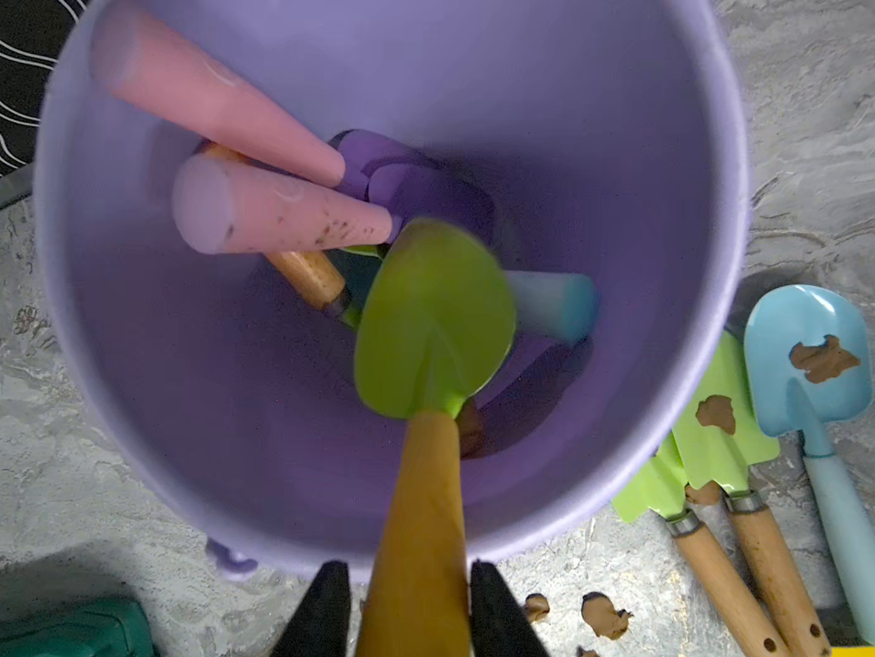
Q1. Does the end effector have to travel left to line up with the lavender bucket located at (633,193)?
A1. no

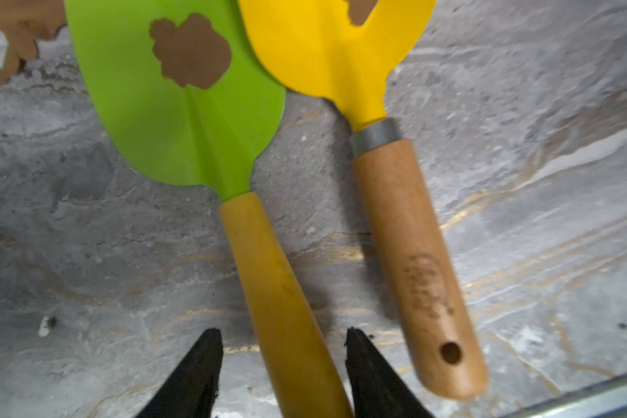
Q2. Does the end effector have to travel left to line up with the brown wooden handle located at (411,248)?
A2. no

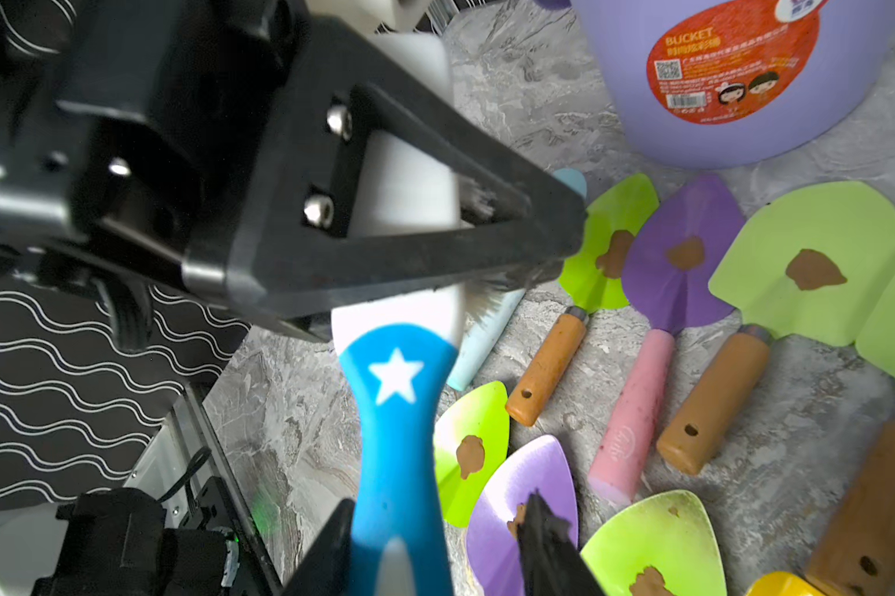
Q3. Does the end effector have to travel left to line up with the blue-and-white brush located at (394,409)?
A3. yes

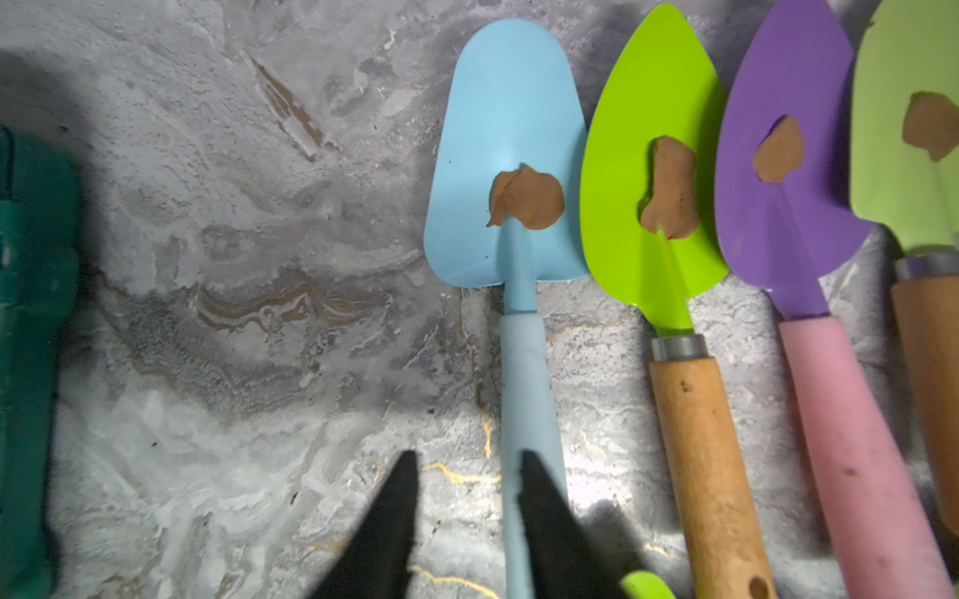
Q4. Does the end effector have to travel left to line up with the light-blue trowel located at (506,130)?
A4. no

